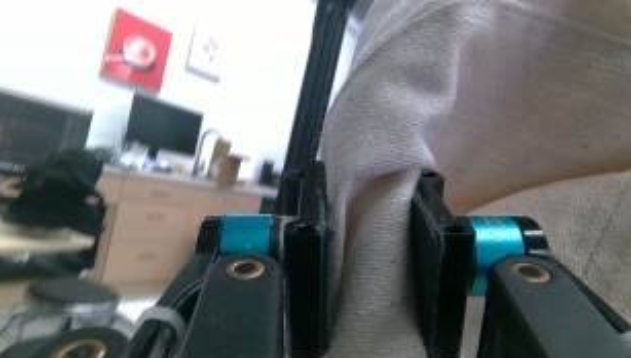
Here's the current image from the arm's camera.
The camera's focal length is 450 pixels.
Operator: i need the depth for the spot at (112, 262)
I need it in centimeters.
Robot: 274.6
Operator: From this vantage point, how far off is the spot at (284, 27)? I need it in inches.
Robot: 179.3
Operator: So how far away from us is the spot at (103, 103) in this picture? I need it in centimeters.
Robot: 318.3
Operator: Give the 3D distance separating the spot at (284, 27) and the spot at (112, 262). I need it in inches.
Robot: 114.2
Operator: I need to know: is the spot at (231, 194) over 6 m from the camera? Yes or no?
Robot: no
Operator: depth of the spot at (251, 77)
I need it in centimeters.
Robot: 427.0
